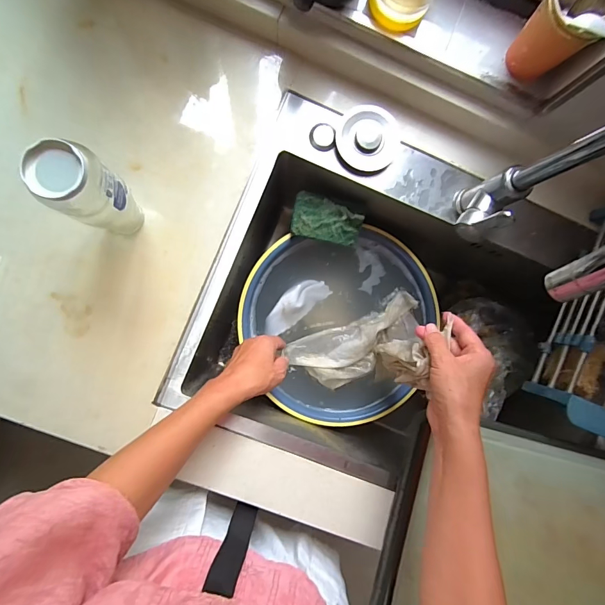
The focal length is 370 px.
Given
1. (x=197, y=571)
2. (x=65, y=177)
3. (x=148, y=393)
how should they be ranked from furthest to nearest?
(x=148, y=393) > (x=197, y=571) > (x=65, y=177)

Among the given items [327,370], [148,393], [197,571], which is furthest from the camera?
[327,370]

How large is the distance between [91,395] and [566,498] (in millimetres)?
632

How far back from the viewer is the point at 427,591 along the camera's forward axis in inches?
12.42

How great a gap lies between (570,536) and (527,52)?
0.597m

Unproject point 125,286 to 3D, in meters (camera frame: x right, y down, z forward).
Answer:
(-0.227, -0.020, 0.469)

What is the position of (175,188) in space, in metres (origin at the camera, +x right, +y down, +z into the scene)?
(-0.168, -0.150, 0.481)

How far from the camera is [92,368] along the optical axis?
0.466m

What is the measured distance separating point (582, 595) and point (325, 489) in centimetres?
35.1

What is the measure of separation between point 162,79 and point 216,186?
0.515ft

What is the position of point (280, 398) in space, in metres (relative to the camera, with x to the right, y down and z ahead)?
(-0.036, 0.155, 0.591)

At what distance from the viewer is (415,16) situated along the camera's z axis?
427mm

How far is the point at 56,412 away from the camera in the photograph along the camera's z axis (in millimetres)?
464

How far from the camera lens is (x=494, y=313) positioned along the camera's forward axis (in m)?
0.627

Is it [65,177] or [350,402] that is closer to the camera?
[65,177]

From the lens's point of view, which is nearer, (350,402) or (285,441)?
(285,441)

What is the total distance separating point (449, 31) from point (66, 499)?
62.2 centimetres

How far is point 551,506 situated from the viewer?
1.568 feet

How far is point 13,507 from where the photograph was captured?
0.252 metres

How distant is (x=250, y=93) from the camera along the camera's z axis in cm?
49.2

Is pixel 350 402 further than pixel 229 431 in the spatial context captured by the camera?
Yes

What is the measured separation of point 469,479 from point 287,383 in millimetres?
326

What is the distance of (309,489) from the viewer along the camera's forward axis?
48.7 centimetres
